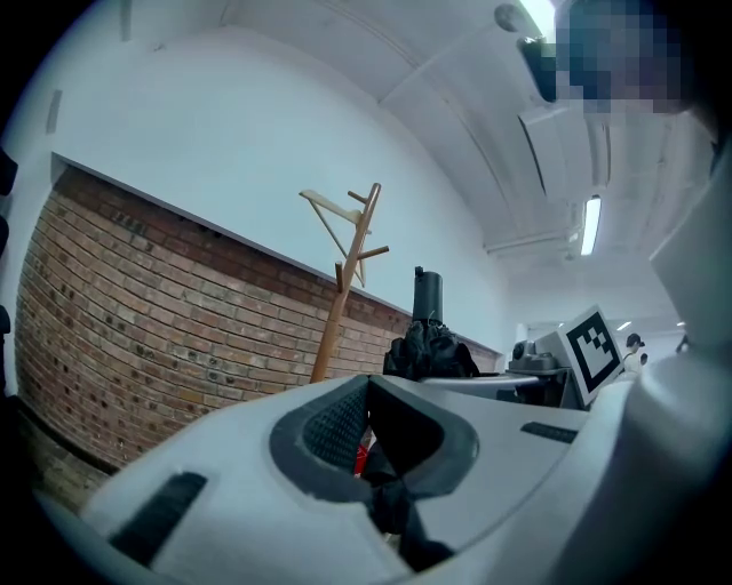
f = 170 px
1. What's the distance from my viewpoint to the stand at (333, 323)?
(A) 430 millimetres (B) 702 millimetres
(A) 430 millimetres
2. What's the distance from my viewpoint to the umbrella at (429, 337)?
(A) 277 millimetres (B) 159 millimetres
(B) 159 millimetres
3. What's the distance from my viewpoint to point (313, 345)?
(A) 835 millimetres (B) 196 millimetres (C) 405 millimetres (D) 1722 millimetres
(A) 835 millimetres
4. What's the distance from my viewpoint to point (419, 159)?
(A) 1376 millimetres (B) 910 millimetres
(A) 1376 millimetres
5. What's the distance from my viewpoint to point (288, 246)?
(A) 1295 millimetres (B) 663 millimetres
(B) 663 millimetres
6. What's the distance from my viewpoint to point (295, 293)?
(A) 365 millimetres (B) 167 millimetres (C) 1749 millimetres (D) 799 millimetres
(D) 799 millimetres
